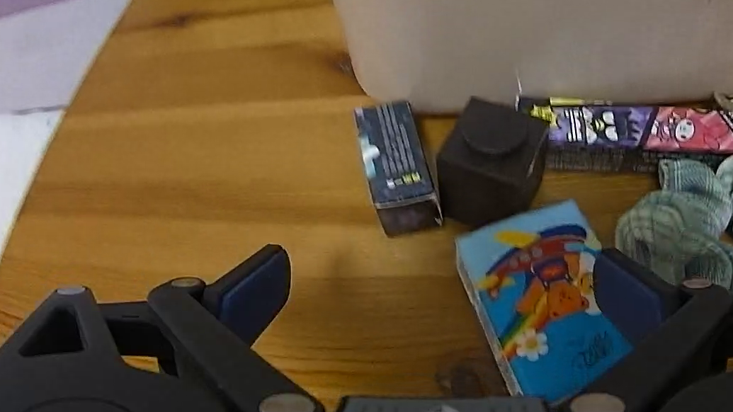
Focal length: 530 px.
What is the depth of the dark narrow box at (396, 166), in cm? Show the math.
Actual size ≈ 5.5 cm
Endpoints: (381, 104), (413, 232)
Apparent size = sqrt((413 - 381)^2 + (232 - 104)^2) = 132 px
Depth = focal length * actual size / apparent size = 530 * 5.5 / 132 = 22.1 cm
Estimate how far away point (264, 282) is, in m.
0.12
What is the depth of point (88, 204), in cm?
22.5
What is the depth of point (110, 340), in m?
0.07
